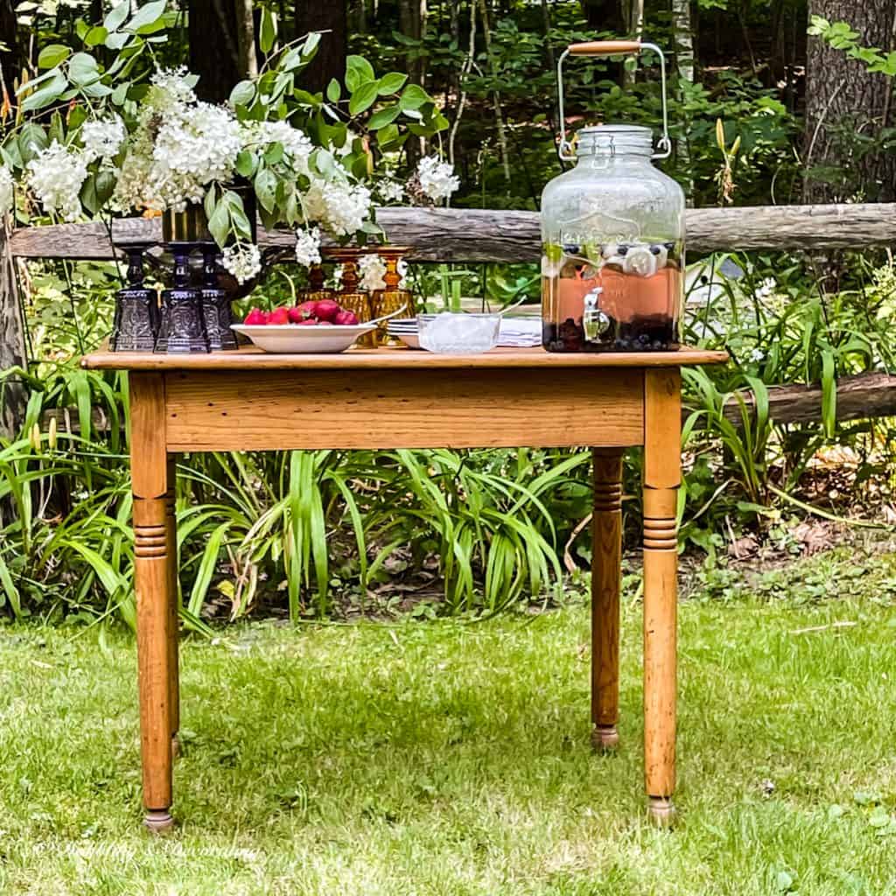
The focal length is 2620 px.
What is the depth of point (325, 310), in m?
4.801
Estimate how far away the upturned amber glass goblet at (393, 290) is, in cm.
540.6
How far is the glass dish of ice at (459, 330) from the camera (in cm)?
470.3
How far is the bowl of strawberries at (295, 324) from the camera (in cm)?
468.4
